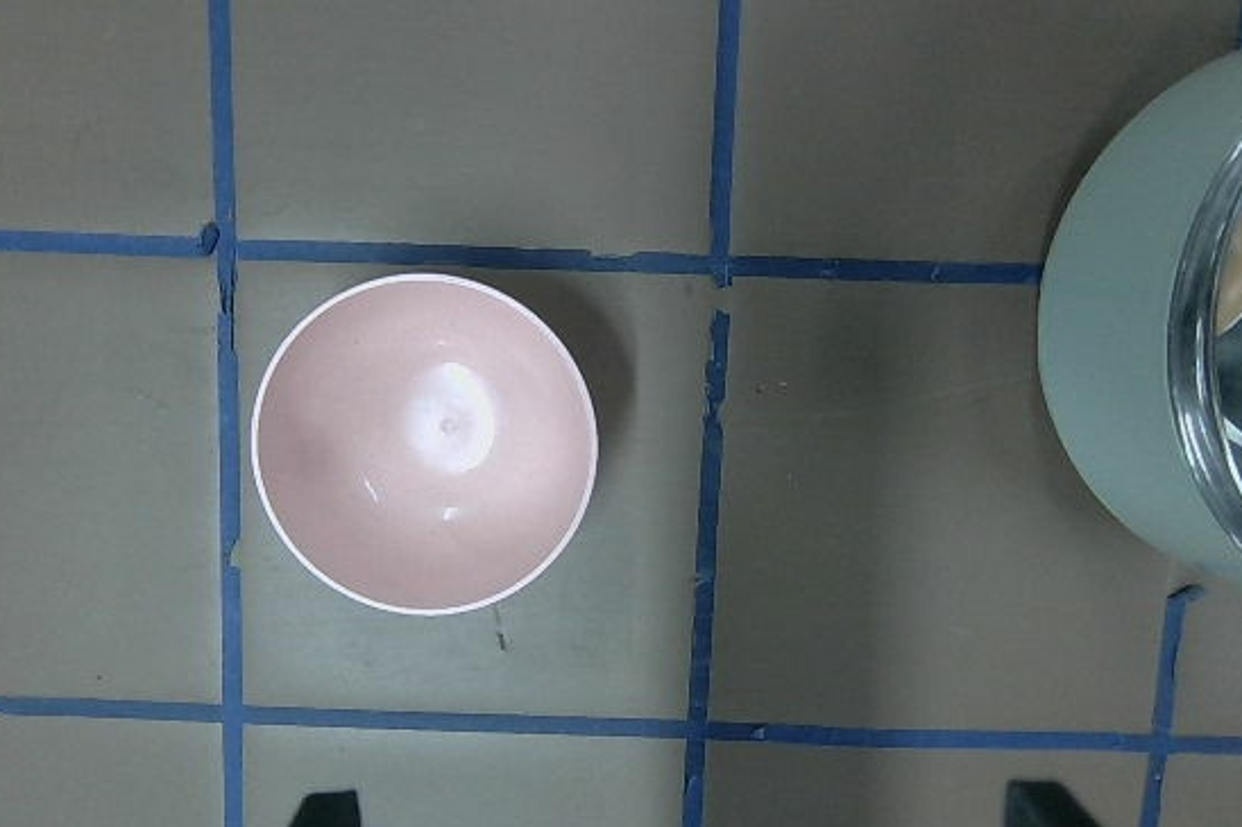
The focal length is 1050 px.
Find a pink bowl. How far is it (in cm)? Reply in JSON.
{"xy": [422, 429], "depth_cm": 50.7}
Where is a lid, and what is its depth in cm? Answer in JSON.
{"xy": [1238, 345], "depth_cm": 46.6}
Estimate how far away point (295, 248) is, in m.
0.502
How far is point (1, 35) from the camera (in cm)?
48.7
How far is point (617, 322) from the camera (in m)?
0.507
